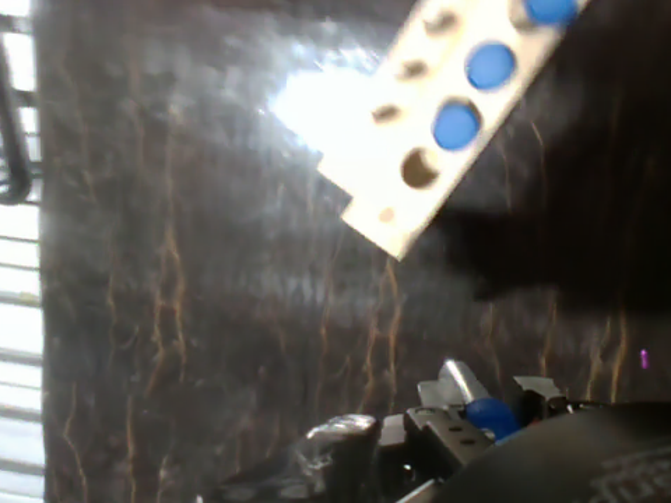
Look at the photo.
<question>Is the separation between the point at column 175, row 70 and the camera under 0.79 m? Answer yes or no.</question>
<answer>yes</answer>
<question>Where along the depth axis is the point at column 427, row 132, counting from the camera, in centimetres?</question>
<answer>29.9 cm, roughly.</answer>
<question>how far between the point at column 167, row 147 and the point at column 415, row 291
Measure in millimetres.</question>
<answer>My estimate is 184 mm.</answer>
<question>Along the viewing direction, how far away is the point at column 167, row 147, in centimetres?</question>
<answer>I'd say 41.1 cm.</answer>
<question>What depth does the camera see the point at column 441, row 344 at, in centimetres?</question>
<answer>It's roughly 41.7 cm from the lens.</answer>
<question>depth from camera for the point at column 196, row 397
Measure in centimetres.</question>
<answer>Close to 45.0 cm.</answer>
